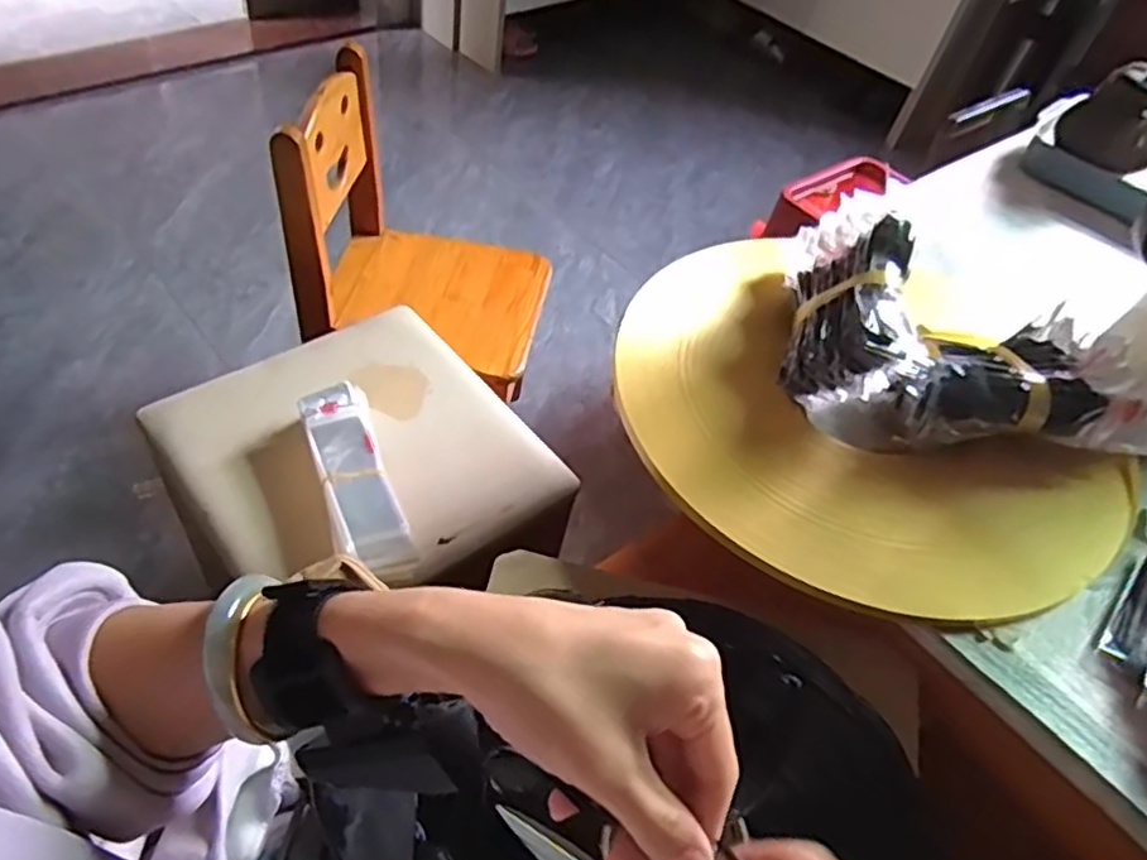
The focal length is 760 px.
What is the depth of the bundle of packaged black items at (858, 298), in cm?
57.8
